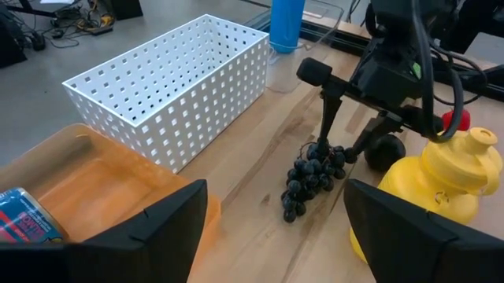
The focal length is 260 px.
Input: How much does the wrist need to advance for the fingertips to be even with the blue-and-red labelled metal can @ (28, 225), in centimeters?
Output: ~11.4 cm
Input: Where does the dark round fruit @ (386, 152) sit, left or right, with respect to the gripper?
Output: right
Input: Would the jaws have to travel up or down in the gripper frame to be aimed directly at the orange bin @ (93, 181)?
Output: down
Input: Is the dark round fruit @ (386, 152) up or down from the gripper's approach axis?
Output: down
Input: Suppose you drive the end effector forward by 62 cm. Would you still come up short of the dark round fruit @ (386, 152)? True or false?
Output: false
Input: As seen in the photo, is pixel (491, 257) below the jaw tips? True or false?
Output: true
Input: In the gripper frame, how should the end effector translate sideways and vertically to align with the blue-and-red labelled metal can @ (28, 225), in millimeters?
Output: 238 mm left, 109 mm down
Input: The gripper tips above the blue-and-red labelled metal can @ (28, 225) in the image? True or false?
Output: true
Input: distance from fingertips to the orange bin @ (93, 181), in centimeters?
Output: ~35.2 cm
